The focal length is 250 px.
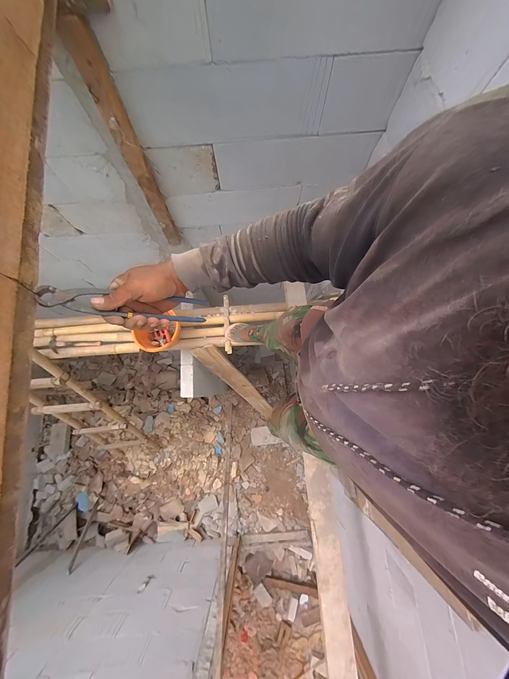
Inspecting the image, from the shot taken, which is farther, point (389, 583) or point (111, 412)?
point (111, 412)

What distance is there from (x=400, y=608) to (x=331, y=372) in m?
1.33

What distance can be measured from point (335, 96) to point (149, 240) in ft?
3.29

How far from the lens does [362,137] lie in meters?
0.89

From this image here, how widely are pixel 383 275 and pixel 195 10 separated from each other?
79.1 centimetres

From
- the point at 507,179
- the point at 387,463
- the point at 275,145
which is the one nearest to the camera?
the point at 507,179

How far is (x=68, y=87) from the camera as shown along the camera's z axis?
67.2 cm

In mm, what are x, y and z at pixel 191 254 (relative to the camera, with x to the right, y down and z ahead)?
(-102, -137, 400)

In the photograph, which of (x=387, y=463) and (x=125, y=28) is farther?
(x=125, y=28)

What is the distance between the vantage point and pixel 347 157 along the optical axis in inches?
37.93

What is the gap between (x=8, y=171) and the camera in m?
0.32

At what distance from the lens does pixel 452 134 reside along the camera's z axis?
0.520ft

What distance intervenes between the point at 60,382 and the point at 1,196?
5.419 ft

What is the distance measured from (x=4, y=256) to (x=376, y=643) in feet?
7.28

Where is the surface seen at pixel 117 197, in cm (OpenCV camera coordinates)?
(-56.8, -59.0, 103.2)

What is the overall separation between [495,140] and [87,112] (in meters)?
1.02

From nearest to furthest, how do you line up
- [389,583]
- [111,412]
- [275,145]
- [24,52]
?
1. [24,52]
2. [275,145]
3. [389,583]
4. [111,412]

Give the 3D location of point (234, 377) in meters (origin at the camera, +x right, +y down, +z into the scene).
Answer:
(-0.148, 0.288, 1.863)

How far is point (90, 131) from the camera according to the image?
2.558 ft

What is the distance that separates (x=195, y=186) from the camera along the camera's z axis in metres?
1.02

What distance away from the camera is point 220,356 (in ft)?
5.19

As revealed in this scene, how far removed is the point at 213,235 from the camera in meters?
1.33
